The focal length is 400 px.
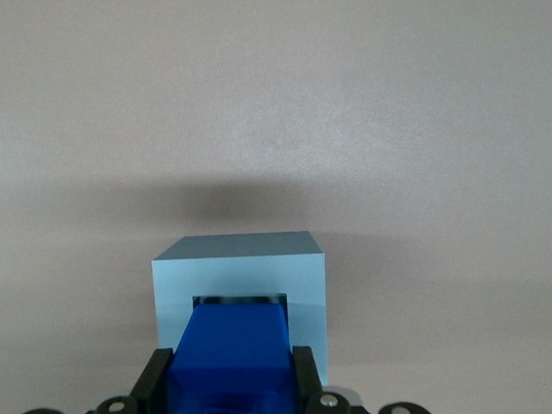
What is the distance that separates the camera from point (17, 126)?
272mm

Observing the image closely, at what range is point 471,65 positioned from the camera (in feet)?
0.912

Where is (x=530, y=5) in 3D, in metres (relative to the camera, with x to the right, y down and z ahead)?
(0.171, -0.135, 0.276)

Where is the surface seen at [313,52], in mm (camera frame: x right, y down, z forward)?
(25, -105, 274)

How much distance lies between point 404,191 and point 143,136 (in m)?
0.187

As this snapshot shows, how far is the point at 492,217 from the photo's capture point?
28.7cm

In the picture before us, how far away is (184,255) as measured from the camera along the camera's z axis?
8.46 inches

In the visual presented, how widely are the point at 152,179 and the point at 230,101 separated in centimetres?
7.7

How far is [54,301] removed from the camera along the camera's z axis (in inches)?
11.15

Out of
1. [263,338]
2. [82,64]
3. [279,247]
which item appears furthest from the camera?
[82,64]

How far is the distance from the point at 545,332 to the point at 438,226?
115 millimetres

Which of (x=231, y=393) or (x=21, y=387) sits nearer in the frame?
(x=231, y=393)

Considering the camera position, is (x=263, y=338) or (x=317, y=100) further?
(x=317, y=100)

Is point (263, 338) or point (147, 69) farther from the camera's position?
point (147, 69)

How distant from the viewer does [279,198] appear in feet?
0.924

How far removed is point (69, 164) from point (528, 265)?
338 mm

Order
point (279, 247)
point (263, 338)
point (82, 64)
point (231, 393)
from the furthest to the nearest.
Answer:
point (82, 64) → point (279, 247) → point (263, 338) → point (231, 393)

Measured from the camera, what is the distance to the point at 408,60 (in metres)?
0.276

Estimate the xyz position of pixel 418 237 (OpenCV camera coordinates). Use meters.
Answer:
(0.102, 0.022, 0.287)

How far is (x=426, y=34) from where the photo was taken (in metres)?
0.275

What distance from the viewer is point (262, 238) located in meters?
0.260

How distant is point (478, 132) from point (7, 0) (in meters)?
0.336

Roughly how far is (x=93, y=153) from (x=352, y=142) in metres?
0.182
